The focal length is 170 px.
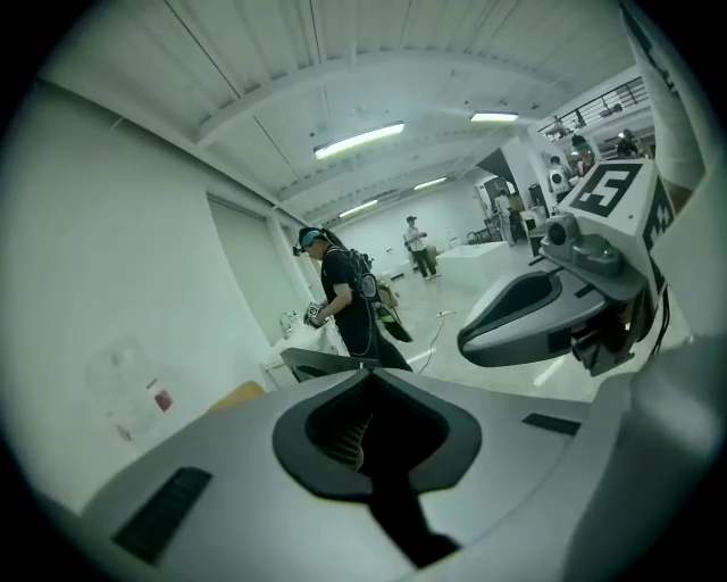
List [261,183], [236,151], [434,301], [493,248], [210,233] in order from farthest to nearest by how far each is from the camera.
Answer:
[434,301] → [493,248] → [261,183] → [236,151] → [210,233]

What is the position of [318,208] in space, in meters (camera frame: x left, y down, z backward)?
(1.159, -1.953, -3.905)

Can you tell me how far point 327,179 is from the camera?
2500mm

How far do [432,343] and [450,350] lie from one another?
26.6 centimetres

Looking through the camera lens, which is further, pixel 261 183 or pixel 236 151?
pixel 261 183

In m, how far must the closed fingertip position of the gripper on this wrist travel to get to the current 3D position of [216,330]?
1.224

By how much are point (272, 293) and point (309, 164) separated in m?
1.910

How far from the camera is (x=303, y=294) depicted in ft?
9.096

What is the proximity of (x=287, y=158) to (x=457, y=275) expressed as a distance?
131.10 inches

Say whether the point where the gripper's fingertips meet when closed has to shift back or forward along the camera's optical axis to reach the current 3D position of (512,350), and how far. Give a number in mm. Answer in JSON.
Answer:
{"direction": "back", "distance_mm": 27}

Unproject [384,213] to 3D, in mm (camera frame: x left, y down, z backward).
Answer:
(-480, -1983, -4298)

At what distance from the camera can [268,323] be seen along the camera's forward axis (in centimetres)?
157.6

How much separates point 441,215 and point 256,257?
444.2cm

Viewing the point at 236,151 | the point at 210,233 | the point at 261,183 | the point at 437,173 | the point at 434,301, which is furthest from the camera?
the point at 437,173

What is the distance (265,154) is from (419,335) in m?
2.888

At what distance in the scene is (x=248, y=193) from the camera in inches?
72.63

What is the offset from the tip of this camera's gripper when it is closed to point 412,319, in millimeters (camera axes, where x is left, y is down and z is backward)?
(-709, 430, -2467)

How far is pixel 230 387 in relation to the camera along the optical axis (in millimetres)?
770

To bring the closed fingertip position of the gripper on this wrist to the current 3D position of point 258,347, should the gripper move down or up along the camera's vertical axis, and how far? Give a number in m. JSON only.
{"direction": "down", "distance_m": 0.407}

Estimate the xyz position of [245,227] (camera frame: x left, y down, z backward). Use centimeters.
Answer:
(149.1, -75.4, -182.3)

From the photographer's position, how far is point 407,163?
10.593 ft

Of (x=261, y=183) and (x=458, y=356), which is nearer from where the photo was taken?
(x=458, y=356)

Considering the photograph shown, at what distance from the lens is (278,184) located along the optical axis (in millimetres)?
2273

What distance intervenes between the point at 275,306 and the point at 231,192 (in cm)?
140.2

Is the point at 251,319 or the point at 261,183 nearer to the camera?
the point at 251,319

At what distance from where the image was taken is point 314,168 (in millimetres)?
2302

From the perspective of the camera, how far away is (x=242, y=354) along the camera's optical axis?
39.17 inches
